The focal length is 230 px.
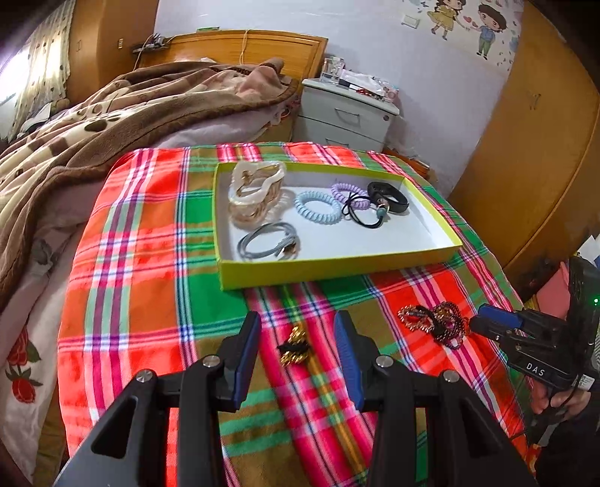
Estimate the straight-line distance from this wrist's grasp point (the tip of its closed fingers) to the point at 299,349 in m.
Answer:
0.031

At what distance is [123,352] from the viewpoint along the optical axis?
11.7cm

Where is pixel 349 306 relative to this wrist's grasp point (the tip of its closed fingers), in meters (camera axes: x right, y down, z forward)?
(0.044, 0.005, 0.053)

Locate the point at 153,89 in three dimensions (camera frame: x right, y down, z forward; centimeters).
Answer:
(-61.3, -72.4, 64.7)

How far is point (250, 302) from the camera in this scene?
0.172 m

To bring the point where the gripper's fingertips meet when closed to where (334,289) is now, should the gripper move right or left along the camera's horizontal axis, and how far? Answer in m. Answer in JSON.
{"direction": "right", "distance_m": 0.033}

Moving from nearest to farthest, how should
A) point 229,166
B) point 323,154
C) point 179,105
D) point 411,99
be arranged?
1. point 229,166
2. point 323,154
3. point 179,105
4. point 411,99

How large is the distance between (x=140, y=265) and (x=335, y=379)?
181 mm

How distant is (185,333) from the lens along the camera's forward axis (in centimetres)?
14.1

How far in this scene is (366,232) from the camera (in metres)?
0.252

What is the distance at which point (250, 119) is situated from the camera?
0.574 meters

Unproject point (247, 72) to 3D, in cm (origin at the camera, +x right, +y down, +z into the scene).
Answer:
(-22.3, -83.7, 77.6)

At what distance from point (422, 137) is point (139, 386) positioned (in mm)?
1506

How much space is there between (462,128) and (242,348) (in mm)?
1552

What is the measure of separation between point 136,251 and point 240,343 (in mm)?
155

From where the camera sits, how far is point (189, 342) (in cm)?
13.7

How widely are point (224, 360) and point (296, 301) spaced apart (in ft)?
0.349

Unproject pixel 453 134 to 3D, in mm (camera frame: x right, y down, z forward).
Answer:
(932, -735, 993)

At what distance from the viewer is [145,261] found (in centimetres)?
17.0

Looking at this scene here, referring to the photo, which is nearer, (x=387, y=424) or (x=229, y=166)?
(x=387, y=424)

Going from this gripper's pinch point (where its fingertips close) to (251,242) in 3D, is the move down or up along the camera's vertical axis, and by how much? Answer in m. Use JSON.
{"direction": "up", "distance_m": 0.049}

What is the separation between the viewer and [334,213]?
248mm

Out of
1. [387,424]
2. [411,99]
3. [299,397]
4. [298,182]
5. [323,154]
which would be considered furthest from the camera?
[411,99]

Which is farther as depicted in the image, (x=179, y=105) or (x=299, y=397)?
(x=179, y=105)

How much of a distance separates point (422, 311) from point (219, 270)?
0.584ft

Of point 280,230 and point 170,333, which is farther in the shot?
point 280,230

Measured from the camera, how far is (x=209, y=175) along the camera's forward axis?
267mm
